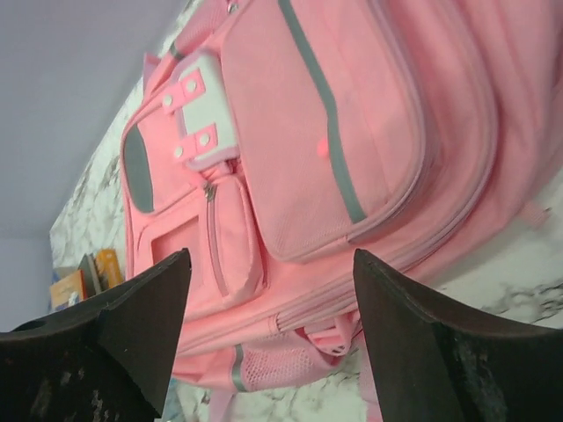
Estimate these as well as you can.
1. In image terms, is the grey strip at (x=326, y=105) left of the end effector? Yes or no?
no
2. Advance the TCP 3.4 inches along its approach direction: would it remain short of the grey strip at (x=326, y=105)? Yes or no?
yes
